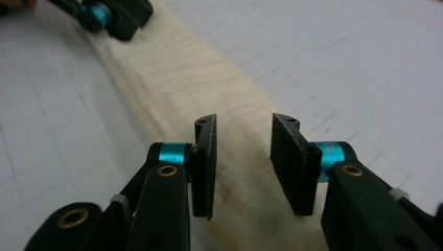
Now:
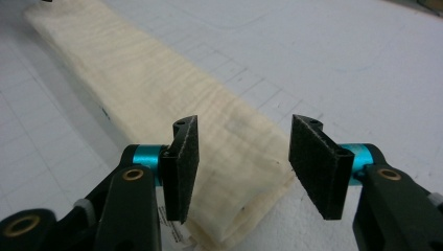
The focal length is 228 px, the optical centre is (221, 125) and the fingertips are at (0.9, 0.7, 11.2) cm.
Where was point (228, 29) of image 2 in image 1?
[306, 50]
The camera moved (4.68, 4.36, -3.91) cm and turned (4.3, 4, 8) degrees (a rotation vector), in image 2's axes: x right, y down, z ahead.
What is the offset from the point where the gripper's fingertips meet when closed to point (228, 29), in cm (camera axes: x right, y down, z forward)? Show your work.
In image 1: (306, 50)
Lens distortion: small
With the camera's turn undone = (306, 50) rotated by (-4.3, -4, -8) degrees = (277, 60)
Disparity in x = 277 − 228 = 49 px
Pixels from centre = 277 − 221 = 56 px
Depth = (focal length × move right − pixels from centre × move ahead) / disparity = (228 × 4.68 − 56 × (-3.91)) / 49 = (1067.04 − (-218.96)) / 49 = 1286 / 49 = 26.2 cm
Right of the camera = (x − centre x) × depth / focal length = (228 − 221) × 26.2 / 228 = 0.8 cm
Down from the camera = (y − centre y) × depth / focal length = (29 − 125) × 26.2 / 228 = -11.0 cm
Offset = (right, down, depth) − fingertips = (0.8, -11.0, 26.2) − (0.9, 0.7, 11.2) = (-0.1, -11.7, 15.0) cm
Between the fingers? no
